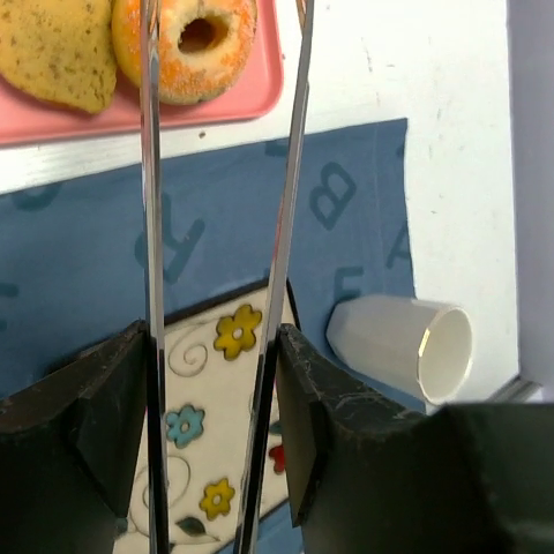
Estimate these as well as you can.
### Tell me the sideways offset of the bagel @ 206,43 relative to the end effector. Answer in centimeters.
Looks like 1.1 centimeters to the left.

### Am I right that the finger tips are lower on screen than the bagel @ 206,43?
Yes.

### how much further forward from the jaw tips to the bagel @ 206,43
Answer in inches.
About 8.8 inches, forward only.

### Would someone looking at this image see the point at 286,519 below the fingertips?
Yes.

